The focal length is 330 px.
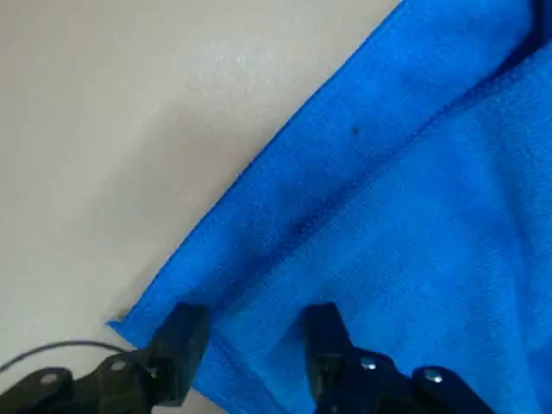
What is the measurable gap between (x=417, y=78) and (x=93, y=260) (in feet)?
0.571

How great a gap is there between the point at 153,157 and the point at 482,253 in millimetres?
163

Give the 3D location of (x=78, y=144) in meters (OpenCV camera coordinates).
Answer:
(-0.091, -0.030, 0.151)

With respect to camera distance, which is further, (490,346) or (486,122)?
(490,346)

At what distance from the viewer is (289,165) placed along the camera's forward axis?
0.152 metres

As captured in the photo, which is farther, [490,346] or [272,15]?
[490,346]

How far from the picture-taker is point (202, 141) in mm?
155

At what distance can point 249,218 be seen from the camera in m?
0.154

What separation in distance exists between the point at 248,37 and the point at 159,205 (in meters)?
0.087

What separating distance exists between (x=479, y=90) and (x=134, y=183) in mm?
162

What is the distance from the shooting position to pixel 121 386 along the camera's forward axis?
3.50 inches

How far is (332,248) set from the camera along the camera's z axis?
0.496 feet

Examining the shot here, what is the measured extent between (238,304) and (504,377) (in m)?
0.144

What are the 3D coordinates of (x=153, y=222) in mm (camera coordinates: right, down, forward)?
(-60, 6, 159)

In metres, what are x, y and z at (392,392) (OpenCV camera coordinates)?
(0.031, 0.049, 0.090)

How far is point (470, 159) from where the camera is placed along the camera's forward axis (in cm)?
15.0

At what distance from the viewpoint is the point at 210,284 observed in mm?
157

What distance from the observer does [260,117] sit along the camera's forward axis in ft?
0.507

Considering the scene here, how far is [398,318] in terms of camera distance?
0.535ft

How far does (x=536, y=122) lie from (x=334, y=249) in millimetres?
100
